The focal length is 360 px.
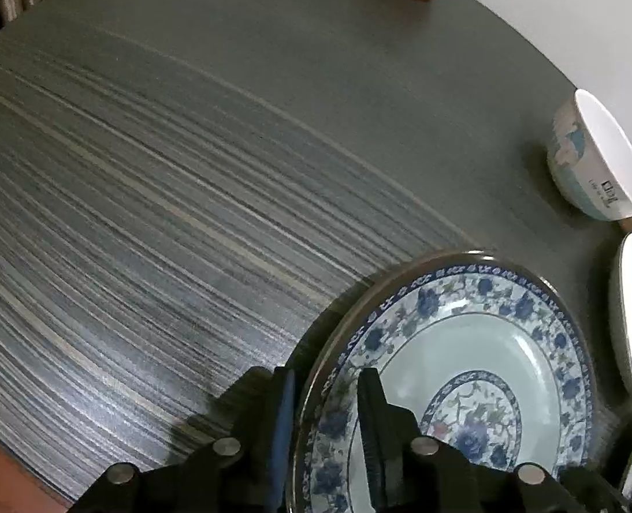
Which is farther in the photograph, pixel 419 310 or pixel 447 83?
pixel 447 83

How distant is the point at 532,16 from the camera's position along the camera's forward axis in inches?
12.50

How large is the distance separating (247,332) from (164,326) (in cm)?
3.4

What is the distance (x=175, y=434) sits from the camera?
117 millimetres

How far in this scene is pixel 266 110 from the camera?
17.6 centimetres

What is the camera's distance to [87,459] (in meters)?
0.102

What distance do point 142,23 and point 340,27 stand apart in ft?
0.451

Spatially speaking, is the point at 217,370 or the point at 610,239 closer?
the point at 217,370

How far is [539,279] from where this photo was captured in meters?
0.168

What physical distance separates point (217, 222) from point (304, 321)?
56mm

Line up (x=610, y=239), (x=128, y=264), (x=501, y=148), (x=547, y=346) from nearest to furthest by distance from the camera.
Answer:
1. (x=128, y=264)
2. (x=547, y=346)
3. (x=501, y=148)
4. (x=610, y=239)

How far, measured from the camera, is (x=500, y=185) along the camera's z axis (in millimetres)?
215

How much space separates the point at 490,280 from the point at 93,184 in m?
0.194

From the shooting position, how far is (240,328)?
138 mm

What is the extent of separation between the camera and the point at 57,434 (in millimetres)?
101

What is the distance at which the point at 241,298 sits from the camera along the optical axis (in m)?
0.142

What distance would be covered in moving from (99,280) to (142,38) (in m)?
0.153

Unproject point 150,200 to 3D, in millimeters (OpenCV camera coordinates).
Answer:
(-72, -26, 144)

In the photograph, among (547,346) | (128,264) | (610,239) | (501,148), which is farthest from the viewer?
(610,239)

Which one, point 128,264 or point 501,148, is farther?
point 501,148

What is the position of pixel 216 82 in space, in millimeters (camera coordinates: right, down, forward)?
(-54, -96, 174)

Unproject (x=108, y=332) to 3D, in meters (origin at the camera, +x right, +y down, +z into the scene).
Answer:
(-0.082, 0.028, 0.122)

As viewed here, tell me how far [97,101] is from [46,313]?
0.111 meters
